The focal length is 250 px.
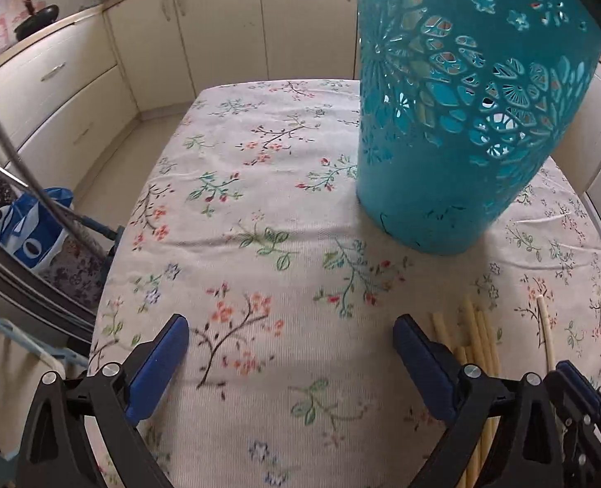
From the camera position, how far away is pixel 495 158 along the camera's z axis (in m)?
0.073

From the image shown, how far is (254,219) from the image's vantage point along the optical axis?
0.152m

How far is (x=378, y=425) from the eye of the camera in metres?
0.089

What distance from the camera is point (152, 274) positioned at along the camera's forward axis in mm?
130

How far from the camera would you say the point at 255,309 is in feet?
0.398

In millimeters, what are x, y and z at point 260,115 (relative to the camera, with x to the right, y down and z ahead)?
(-38, -127, 225)

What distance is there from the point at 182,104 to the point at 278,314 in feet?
4.372

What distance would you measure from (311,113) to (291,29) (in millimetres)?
900

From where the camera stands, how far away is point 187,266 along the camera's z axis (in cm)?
13.4

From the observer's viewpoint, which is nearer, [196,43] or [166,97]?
[196,43]

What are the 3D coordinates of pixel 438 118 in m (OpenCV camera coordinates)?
(0.052, -0.047, 0.076)

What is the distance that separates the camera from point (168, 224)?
15.0 centimetres

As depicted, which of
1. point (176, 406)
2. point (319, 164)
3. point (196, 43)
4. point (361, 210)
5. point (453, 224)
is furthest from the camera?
point (196, 43)

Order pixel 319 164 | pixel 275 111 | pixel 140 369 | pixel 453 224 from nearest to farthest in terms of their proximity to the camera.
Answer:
pixel 140 369 → pixel 453 224 → pixel 319 164 → pixel 275 111

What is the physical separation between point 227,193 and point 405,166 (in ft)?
0.377

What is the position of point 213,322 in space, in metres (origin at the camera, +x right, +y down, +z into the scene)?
(-0.043, 0.039, 0.116)

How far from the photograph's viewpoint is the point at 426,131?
0.277ft

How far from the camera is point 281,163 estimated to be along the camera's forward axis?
0.601ft

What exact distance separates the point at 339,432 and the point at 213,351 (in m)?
0.069

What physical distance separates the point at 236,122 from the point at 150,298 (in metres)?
0.179

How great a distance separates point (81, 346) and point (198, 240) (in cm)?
48.6

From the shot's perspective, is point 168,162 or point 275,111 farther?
point 275,111

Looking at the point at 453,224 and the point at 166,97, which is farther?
the point at 166,97
